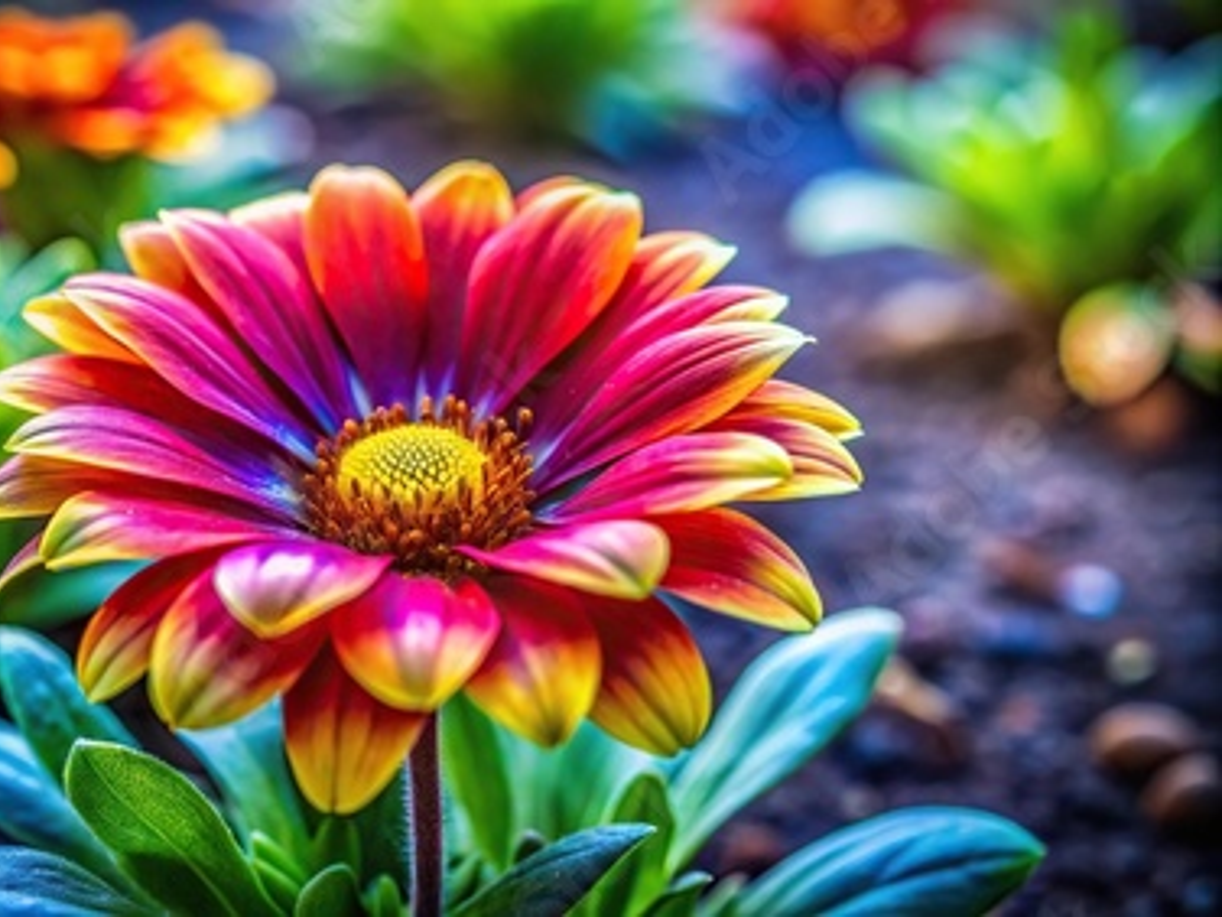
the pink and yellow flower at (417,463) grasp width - 8.0 cm
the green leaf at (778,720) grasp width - 1.1 cm
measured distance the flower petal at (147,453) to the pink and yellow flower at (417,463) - 3.0 cm
